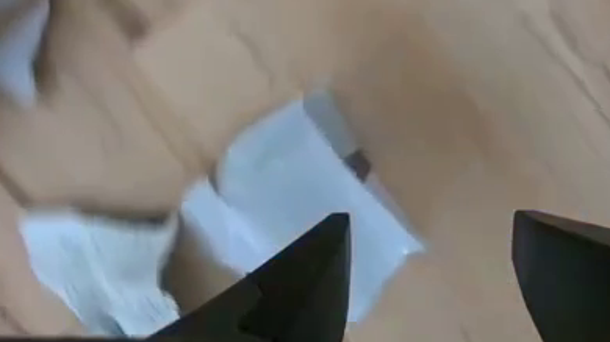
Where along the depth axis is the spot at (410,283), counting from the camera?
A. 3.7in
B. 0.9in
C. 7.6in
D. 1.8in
C
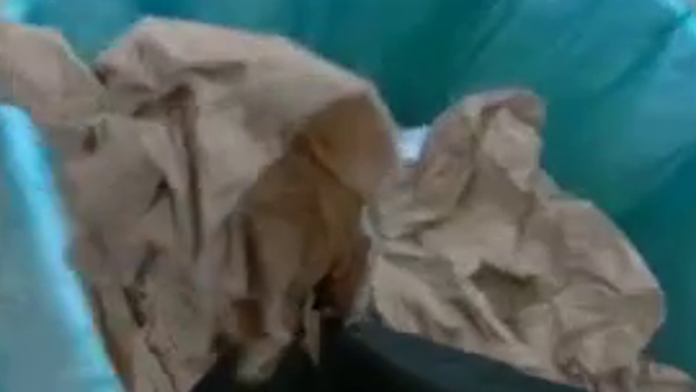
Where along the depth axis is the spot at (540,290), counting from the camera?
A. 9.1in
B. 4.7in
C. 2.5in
A
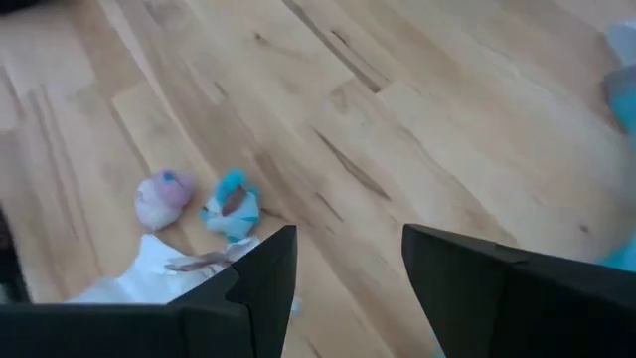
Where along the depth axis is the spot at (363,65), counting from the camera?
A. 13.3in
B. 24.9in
A
